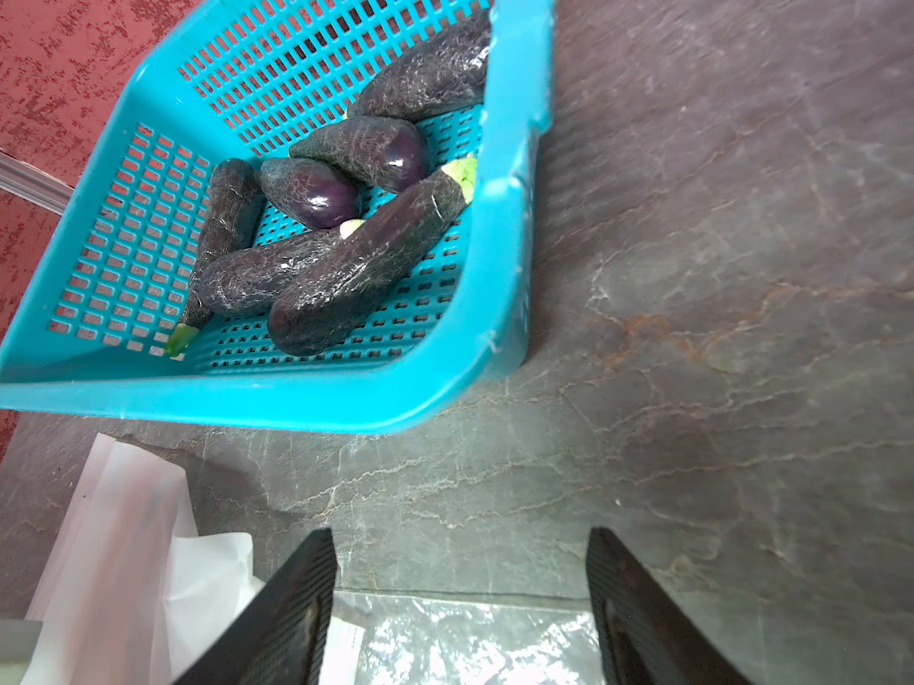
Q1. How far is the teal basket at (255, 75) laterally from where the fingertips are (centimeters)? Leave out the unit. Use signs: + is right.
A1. -15.6

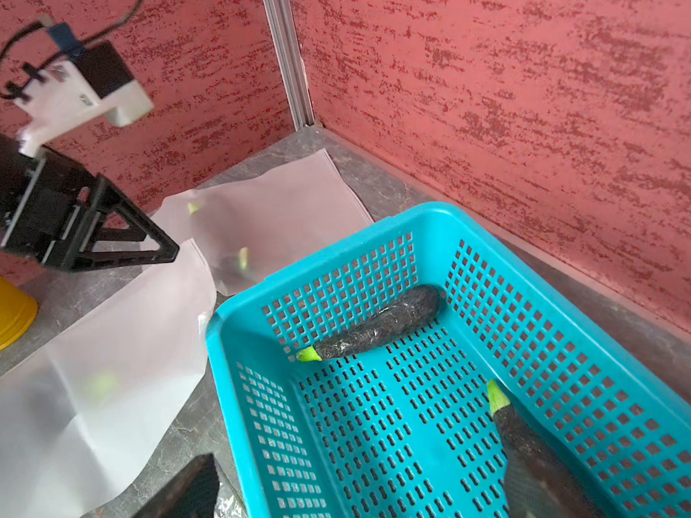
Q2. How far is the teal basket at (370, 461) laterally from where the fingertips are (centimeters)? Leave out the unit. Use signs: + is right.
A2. +0.8

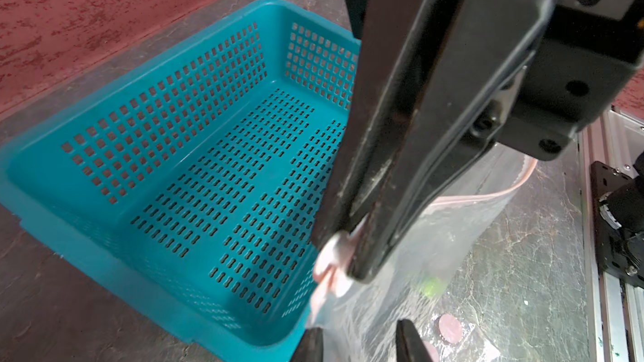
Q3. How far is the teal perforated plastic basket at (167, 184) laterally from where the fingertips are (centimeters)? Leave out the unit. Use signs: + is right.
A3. -21.7

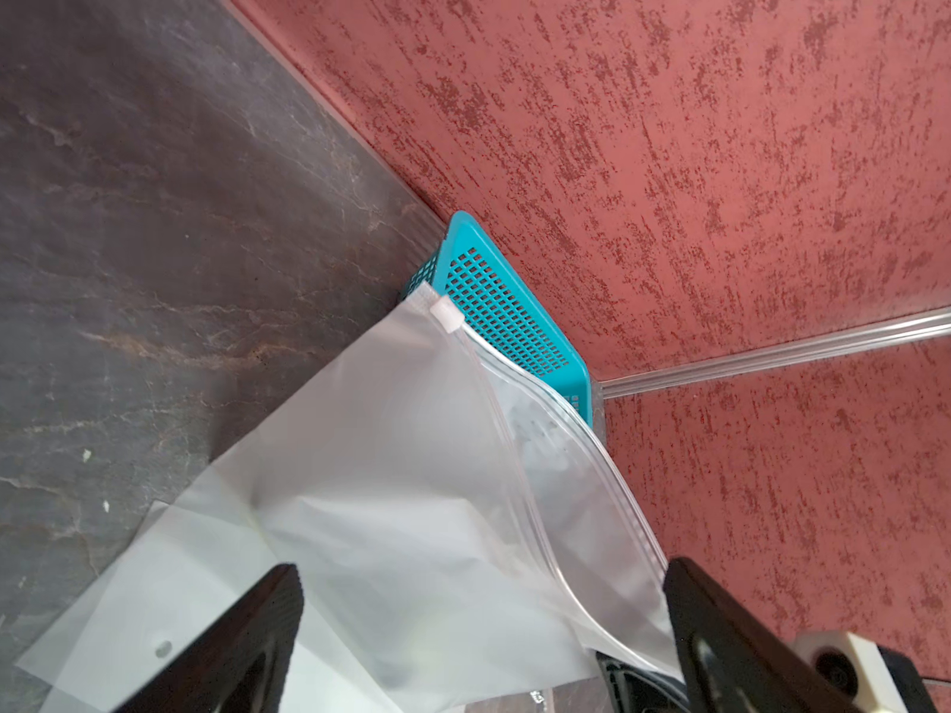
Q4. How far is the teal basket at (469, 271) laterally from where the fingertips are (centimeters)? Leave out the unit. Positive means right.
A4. -1.6

